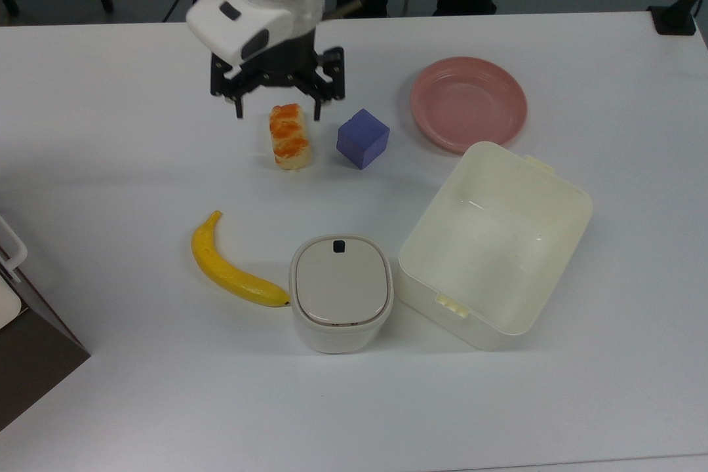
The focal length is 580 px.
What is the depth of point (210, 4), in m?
0.52
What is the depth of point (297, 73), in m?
0.63
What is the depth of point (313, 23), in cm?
54.5
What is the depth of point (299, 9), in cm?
51.4
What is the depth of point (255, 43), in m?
0.52
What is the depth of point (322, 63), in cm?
62.9
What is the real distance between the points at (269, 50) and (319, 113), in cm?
15.0
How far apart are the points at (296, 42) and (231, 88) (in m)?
0.13
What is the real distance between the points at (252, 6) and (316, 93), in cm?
16.9
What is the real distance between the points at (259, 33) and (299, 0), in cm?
4.4
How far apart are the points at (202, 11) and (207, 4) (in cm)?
0.8
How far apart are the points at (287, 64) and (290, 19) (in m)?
0.07
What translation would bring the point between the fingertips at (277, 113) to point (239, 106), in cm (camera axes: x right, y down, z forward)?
-4.3, -0.2, -2.7
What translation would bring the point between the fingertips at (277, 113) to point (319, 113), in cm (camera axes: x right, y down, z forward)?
5.1, 0.3, -1.0
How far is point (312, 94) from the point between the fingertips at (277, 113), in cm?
6.8
